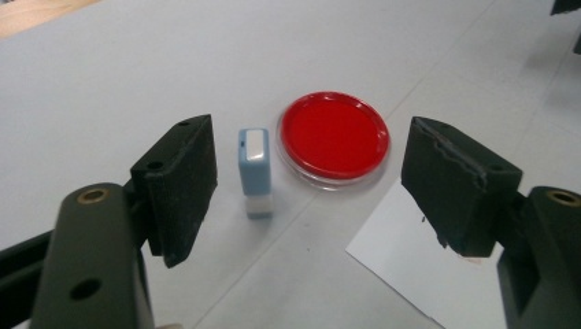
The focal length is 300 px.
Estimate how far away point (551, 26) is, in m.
0.333
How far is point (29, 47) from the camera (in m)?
0.250
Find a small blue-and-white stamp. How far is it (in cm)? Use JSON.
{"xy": [255, 170], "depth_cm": 14.7}
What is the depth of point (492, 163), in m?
0.078
